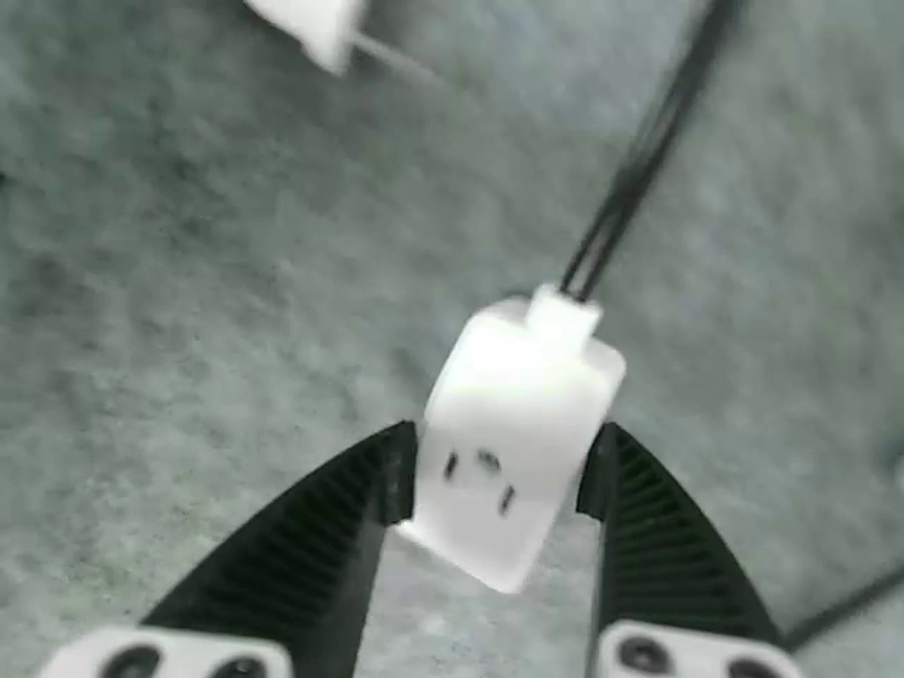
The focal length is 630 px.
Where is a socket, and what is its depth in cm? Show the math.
Position in the image: (521, 389)
Opposite edges: (433, 390), (582, 464)
Size in pixels = sqrt((582 - 433)**2 + (464 - 390)**2) = 166 px
True size ~ 3.1 cm
Distance from the camera = focal length * true size / size in pixels = 630 * 3.1 / 166 = 11.8 cm
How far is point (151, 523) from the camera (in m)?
0.14
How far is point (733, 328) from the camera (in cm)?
12.3
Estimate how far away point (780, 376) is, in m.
0.13
